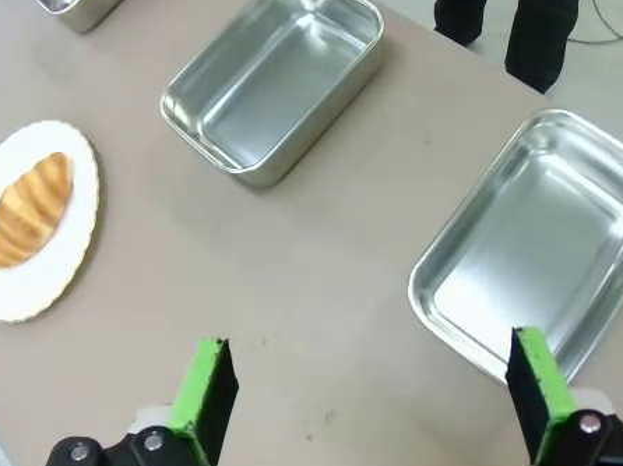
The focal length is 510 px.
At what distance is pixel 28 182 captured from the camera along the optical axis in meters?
0.455

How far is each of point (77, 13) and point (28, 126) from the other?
0.144 metres

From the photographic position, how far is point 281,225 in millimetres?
415

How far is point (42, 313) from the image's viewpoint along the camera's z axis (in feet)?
1.491

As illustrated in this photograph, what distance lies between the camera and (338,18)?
1.426 feet

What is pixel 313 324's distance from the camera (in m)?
0.386

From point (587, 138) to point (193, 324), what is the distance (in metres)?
0.344

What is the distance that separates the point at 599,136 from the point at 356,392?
0.259 m

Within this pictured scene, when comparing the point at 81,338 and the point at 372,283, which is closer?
the point at 372,283

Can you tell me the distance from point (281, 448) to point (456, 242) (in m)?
0.205

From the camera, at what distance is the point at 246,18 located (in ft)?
1.401

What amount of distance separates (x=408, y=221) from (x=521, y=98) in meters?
0.146

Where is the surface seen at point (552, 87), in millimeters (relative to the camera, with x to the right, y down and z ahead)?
(683, -412, 1278)

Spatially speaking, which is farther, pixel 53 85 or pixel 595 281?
pixel 53 85

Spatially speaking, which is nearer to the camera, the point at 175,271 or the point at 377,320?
the point at 377,320

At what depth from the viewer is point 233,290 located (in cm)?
41.0

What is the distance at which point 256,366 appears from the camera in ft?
1.271

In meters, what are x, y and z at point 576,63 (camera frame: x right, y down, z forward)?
(0.773, -0.494, 1.276)

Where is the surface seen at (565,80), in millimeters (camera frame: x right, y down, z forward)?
(725, -436, 1272)

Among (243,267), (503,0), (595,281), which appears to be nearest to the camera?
(595,281)

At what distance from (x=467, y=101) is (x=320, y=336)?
0.754ft

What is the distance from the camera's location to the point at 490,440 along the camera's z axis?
32.8 centimetres

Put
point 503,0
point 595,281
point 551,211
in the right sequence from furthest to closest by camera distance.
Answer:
point 503,0 → point 551,211 → point 595,281
